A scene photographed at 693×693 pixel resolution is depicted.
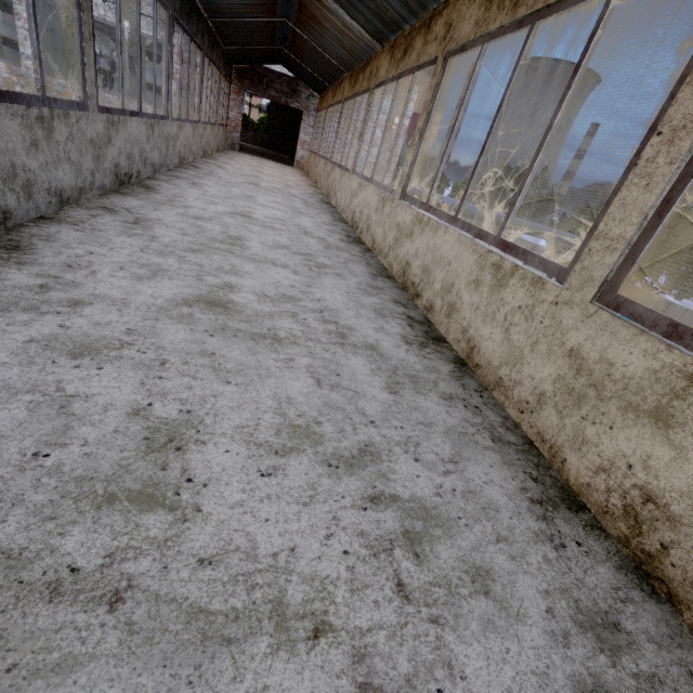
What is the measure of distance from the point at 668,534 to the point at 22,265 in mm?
3594

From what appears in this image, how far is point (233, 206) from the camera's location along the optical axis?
5.29 metres

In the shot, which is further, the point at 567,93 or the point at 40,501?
the point at 567,93

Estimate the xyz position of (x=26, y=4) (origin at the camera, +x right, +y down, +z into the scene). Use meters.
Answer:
(-2.30, -2.46, 2.49)

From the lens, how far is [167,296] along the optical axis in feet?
7.63

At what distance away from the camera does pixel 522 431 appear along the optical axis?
2062mm

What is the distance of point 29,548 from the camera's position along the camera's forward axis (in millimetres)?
931

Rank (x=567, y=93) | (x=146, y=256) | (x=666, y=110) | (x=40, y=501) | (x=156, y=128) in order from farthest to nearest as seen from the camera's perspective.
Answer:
(x=156, y=128) > (x=146, y=256) > (x=567, y=93) > (x=666, y=110) > (x=40, y=501)

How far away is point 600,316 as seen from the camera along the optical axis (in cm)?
172

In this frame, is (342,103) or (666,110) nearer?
(666,110)

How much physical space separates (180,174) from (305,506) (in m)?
7.00

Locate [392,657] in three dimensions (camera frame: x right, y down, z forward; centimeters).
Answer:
(12, 84, 94)

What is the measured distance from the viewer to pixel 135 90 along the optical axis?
20844 mm

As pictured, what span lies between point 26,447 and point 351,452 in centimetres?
117

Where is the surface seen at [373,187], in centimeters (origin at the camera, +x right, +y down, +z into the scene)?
(43, -255, 558)

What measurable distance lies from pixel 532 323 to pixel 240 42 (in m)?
12.7

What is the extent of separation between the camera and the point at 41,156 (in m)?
2.85

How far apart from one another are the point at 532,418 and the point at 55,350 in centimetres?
250

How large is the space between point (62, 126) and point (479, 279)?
3.84 meters

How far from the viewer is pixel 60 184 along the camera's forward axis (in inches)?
124

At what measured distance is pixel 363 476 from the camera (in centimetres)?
145

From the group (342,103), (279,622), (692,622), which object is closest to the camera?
(279,622)

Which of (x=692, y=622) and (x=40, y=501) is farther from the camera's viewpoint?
(x=692, y=622)
